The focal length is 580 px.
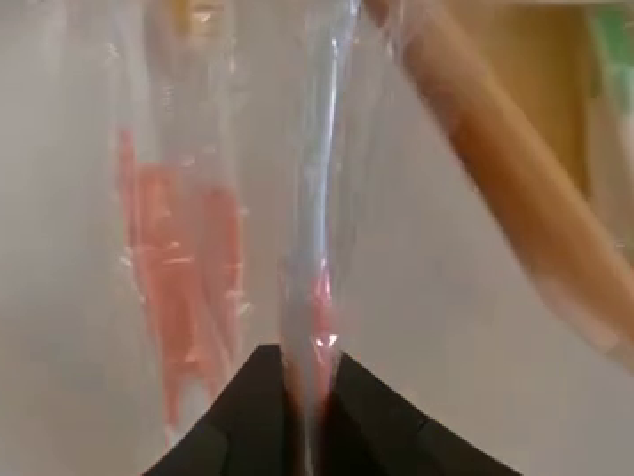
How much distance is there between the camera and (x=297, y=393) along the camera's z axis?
0.09m

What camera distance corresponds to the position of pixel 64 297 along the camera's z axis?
179mm

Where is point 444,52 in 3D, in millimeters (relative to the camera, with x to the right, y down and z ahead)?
(39, -57, 184)

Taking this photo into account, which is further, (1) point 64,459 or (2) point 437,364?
(2) point 437,364

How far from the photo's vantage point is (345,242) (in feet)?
0.64

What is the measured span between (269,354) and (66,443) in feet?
0.43

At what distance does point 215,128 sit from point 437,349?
0.11m

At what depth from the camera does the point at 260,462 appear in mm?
61

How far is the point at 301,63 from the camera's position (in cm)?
18.0

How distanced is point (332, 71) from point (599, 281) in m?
0.11

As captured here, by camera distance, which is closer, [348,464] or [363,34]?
[348,464]

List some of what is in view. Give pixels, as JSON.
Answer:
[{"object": "wrapped toothbrush", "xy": [313, 317]}]

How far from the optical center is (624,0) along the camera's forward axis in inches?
7.61

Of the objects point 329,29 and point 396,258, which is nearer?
point 329,29

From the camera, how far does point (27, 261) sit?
0.17m

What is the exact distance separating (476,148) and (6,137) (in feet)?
0.49

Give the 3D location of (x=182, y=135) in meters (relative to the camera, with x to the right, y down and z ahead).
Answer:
(-0.042, -0.032, 0.176)

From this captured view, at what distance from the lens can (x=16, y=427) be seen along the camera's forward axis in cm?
18.3
